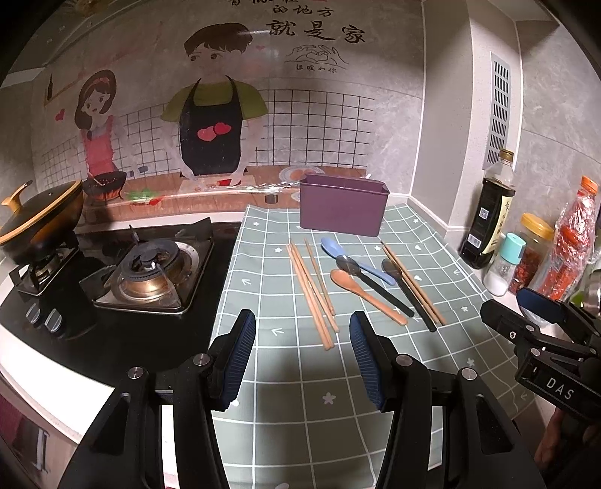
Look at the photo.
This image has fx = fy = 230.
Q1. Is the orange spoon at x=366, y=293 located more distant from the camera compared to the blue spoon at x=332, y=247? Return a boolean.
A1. false

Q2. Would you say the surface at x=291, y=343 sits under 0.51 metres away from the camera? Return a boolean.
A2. true

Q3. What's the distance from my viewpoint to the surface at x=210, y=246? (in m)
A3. 0.410

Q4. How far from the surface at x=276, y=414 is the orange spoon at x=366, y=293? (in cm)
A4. 21.5

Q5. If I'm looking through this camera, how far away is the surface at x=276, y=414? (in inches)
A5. 7.4

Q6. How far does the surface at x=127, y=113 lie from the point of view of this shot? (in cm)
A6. 39.3

